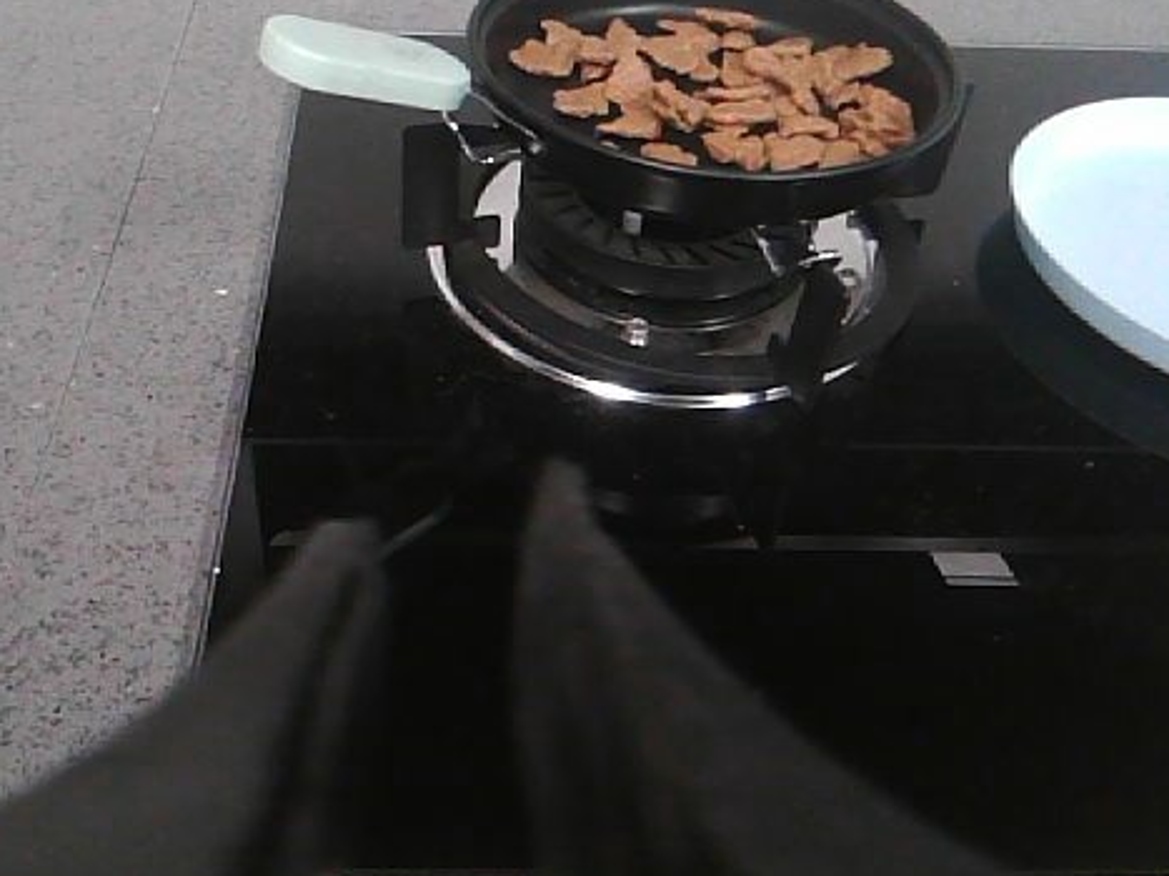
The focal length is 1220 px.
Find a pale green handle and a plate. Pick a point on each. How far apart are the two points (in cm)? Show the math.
Pale green handle: pixel (331, 58), depth ≈ 33.8 cm
Plate: pixel (1142, 196), depth ≈ 49.2 cm
Difference in the image plane ≈ 30.5 cm
Depth difference = 49.2 − 33.8 = 15.4 cm
Straight-line distance = √(difference in the image plane² + depth difference²) = √(30.5² + 15.4²) = 34.2 cm
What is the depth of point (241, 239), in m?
0.477
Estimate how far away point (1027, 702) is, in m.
0.328
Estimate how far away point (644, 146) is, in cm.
40.3
